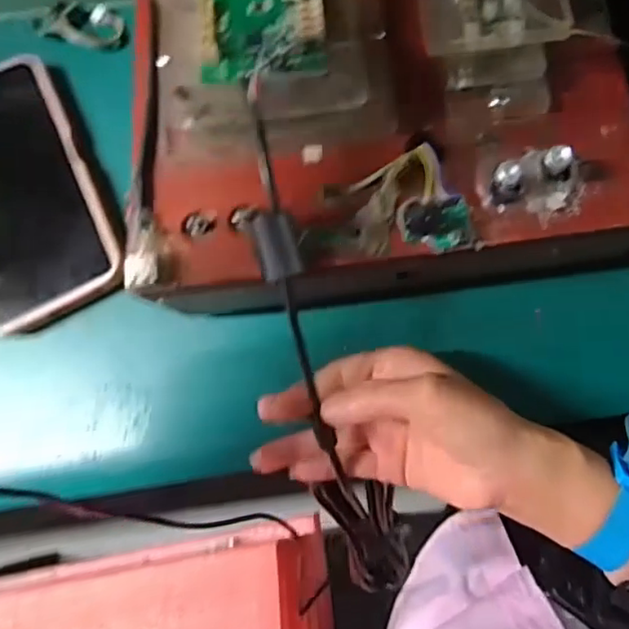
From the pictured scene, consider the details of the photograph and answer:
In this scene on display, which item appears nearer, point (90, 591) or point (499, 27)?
point (499, 27)

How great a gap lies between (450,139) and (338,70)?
6.2 centimetres

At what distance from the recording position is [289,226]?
10.35 inches

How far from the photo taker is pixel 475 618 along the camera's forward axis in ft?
1.486

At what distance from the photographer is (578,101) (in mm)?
257

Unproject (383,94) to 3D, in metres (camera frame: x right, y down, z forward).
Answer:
(0.035, -0.111, 0.276)

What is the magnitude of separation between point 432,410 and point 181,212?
149 millimetres

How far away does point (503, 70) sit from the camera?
253 mm

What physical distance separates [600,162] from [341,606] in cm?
48.5

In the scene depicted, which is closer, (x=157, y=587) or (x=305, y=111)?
(x=305, y=111)

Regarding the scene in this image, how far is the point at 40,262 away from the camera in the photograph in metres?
0.596

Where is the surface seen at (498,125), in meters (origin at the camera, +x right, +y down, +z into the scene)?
(0.091, -0.094, 0.263)

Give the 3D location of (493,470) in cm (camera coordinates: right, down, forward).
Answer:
(8.4, 6.8, 26.8)

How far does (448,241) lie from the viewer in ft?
0.856

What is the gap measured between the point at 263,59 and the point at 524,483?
0.228 m

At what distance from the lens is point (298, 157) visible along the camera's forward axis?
0.283m

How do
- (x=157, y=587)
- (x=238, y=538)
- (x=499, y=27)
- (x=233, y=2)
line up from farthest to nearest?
(x=238, y=538) → (x=157, y=587) → (x=233, y=2) → (x=499, y=27)

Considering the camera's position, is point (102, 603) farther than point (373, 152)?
Yes

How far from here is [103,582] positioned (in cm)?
52.6

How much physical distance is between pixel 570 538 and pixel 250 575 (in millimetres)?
303

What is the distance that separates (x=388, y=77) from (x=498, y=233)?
0.318 ft

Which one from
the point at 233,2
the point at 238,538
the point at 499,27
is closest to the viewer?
the point at 499,27

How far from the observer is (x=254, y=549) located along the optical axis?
51.9 centimetres
